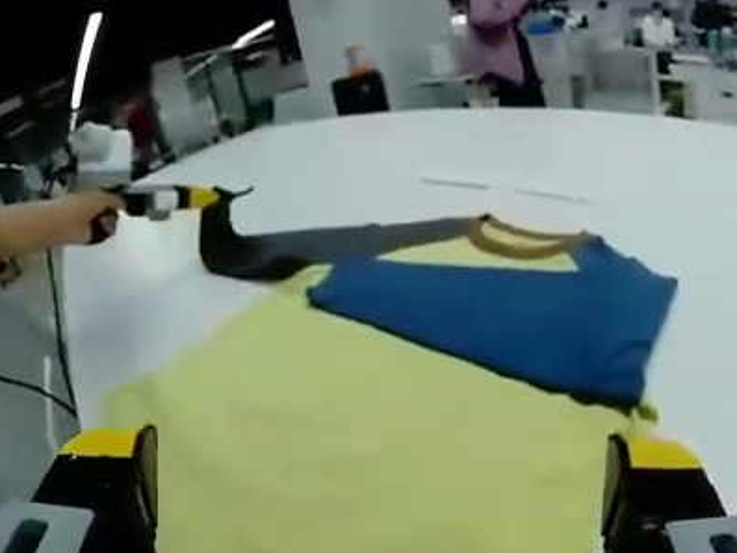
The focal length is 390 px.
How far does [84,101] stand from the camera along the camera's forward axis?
3561 mm

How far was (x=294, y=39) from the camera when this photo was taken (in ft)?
10.45

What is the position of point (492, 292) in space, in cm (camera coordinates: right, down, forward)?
(10.3, 1.4, 31.5)

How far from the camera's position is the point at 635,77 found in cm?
159.4

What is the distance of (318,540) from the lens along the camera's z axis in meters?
0.17

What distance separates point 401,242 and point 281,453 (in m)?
0.27

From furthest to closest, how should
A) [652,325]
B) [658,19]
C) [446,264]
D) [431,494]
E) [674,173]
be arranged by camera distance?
1. [658,19]
2. [674,173]
3. [446,264]
4. [652,325]
5. [431,494]

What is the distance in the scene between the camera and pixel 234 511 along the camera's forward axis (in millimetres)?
194

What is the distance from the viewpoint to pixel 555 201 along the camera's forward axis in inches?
17.54

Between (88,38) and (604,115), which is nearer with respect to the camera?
(604,115)

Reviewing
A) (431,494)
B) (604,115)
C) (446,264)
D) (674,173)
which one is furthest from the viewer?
(604,115)

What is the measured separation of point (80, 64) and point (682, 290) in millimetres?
5473

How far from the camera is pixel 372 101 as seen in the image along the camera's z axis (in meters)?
2.76

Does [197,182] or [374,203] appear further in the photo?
[197,182]

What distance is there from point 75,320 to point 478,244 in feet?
1.84

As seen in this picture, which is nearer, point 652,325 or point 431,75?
point 652,325

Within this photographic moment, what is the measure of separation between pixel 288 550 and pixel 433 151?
736mm

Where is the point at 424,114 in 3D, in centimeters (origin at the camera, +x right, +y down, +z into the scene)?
(17.9, -52.0, 118.0)

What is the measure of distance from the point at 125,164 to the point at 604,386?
474mm

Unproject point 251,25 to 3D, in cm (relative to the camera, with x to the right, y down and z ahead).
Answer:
(-153.3, -322.4, 416.8)

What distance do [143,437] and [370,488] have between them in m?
0.14

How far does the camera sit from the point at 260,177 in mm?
908

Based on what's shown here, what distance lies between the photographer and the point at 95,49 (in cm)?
338.4
